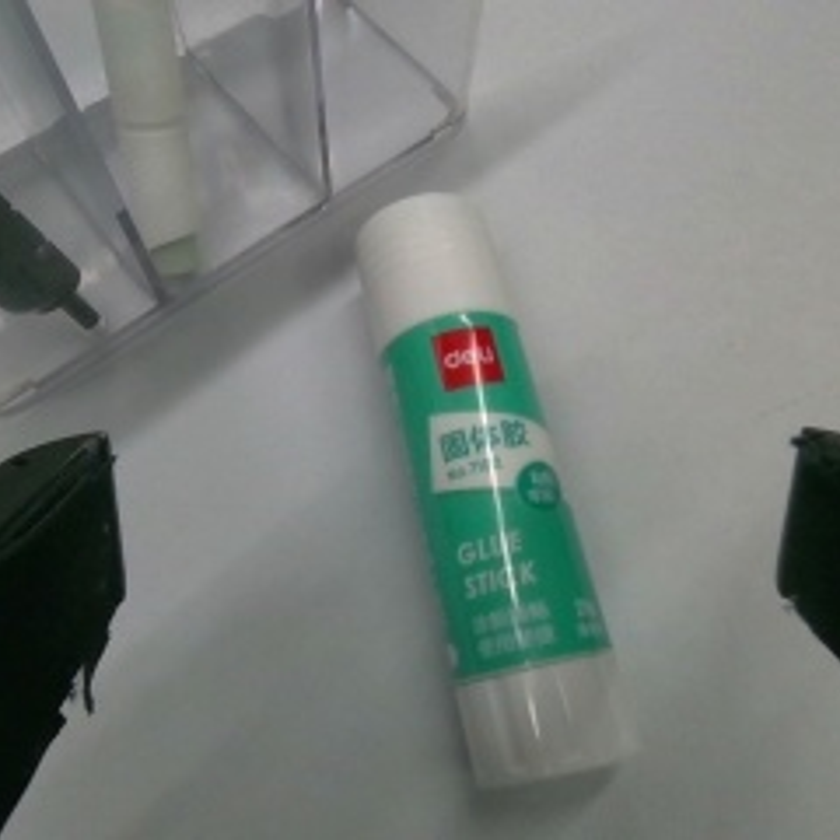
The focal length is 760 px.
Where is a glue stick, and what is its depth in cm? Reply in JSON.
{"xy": [488, 526], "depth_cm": 11.4}
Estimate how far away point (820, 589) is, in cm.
8.6
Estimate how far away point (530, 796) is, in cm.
12.2
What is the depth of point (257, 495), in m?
0.14
